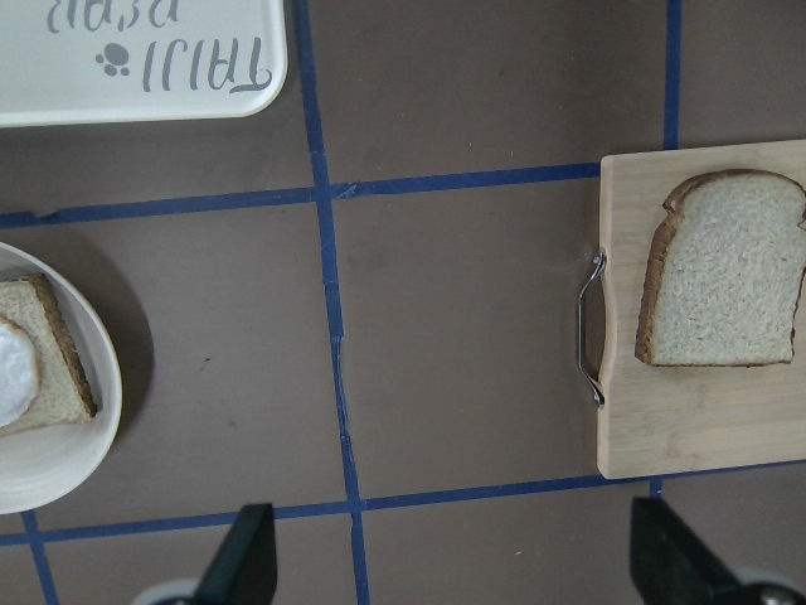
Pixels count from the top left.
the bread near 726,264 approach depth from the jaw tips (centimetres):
24
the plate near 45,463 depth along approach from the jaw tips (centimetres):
25
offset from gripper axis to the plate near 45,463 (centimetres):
27 left, 9 down
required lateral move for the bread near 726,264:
right
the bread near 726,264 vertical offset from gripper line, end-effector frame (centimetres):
6 up
